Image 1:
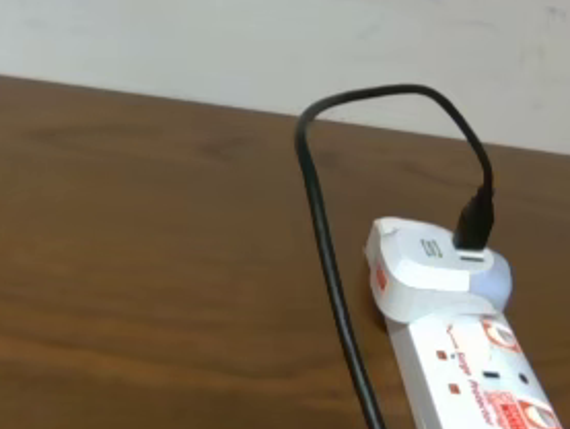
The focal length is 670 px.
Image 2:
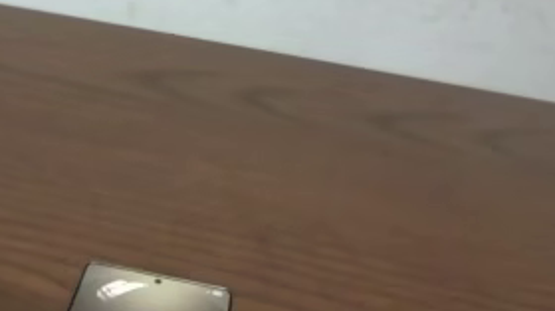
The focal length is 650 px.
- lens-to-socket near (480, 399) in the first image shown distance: 12 inches.
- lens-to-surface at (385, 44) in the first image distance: 24 inches.
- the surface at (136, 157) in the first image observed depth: 20 inches.
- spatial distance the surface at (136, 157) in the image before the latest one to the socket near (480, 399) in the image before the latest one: 12 inches.
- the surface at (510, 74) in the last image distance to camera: 27 inches.
